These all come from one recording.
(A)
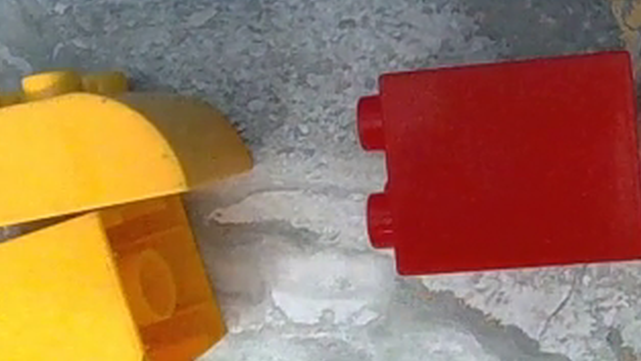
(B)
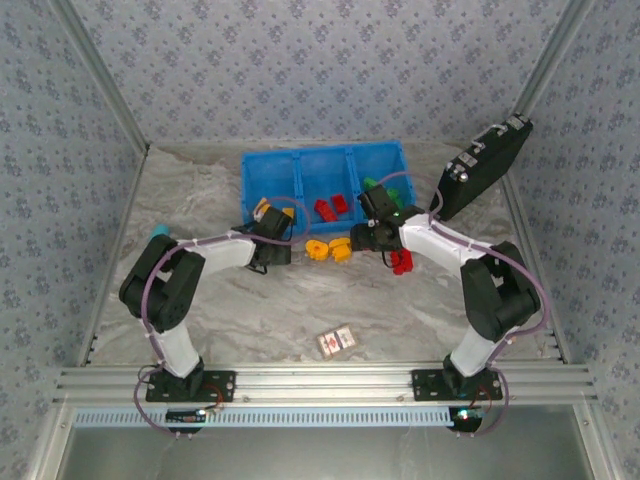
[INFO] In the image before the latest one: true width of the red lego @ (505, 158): 3.8 centimeters
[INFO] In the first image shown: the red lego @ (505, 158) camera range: 12.1 centimeters
